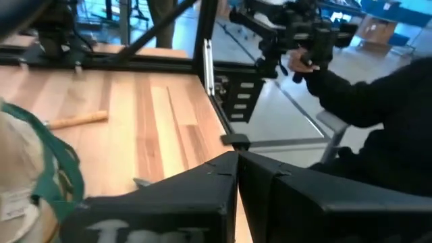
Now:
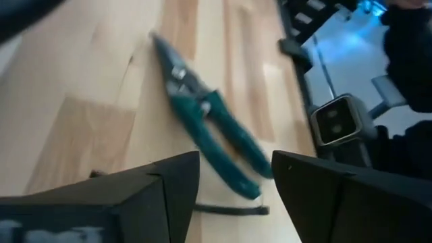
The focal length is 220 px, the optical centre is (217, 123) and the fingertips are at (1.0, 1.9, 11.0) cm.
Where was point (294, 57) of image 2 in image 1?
[234, 144]
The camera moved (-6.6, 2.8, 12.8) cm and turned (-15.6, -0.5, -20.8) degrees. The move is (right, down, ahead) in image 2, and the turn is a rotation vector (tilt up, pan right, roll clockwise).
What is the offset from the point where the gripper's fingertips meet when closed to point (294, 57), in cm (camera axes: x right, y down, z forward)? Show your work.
Same point in image 1: (234, 144)
Lens distortion: small
Corrected for the turn = (234, 144) rotated by (15.6, 0.5, 20.8) degrees = (238, 90)
Parallax in x = 238 - 294 = -56 px
Pixels from centre = 238 - 217 = 21 px
Depth = (focal length · move right - pixels from centre · move ahead) / parallax = (220 · (-6.6) - 21 · 12.8) / (-56) = (-1452 - 268.8) / (-56) = -1720.8 / (-56) = 30.7 cm
Right of the camera ≈ 10.9 cm
Down from the camera ≈ -9.3 cm
Offset = (right, down, depth) - fingertips = (10.9, -9.3, 30.7) - (1.0, 1.9, 11.0) = (9.9, -11.2, 19.7) cm
Would the fingertips close on that exact spot? no
